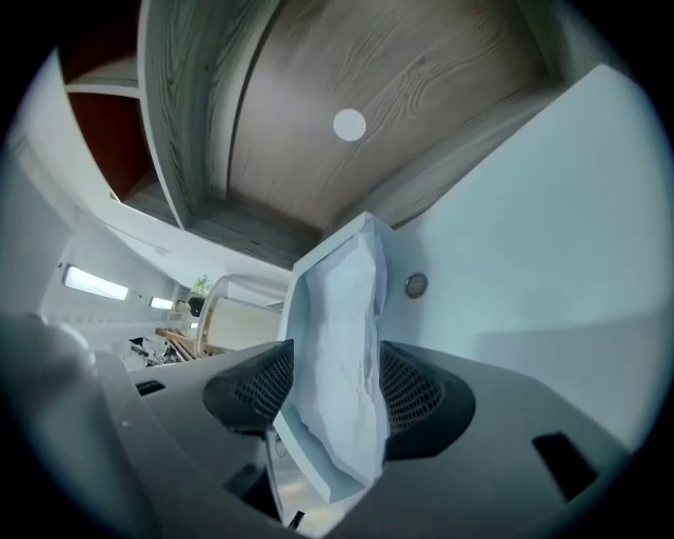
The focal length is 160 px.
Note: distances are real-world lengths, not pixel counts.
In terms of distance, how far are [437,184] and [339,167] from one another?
17.2 centimetres

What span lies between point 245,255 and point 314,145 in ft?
0.935

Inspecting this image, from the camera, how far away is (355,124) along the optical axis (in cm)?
19.0

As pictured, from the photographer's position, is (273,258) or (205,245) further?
(205,245)

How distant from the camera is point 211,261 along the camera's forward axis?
2.976ft

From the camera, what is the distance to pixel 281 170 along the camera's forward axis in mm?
281

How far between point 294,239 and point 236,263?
647 millimetres

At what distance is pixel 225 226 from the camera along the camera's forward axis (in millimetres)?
340

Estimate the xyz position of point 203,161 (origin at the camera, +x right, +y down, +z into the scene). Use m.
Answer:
(-0.293, -0.231, 0.249)

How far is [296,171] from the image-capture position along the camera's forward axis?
0.282 metres

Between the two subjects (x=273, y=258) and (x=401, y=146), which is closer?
(x=401, y=146)

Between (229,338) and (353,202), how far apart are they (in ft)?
3.029

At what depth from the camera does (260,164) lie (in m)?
0.270

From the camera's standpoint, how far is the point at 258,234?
38.5cm

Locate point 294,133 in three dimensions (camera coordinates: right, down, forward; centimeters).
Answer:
(-7.0, -21.8, 21.0)

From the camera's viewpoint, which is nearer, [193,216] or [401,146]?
[401,146]

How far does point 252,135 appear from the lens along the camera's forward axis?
211mm

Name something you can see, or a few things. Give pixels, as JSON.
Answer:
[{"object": "paper", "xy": [343, 336]}]
